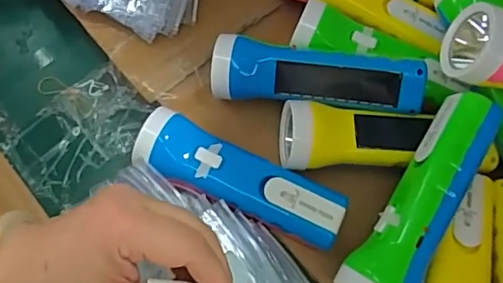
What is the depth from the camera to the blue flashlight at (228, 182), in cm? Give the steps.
Edges: (140, 128), (340, 229)
Physical size parallel to the image plane ~ 17.4 cm
Size in the image = sqrt((340 - 140)**2 + (229 - 128)**2) = 224 px
Focal length ~ 500 px
Distance from the camera = focal length * physical size / size in the image = 500 * 17.4 / 224 = 38.8 cm
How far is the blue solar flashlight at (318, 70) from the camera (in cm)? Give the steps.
Edges: (211, 65), (426, 92)
Physical size parallel to the image plane ~ 17.3 cm
Size in the image = sqrt((426 - 211)**2 + (92 - 65)**2) = 217 px
Distance from the camera = focal length * physical size / size in the image = 500 * 17.3 / 217 = 39.9 cm
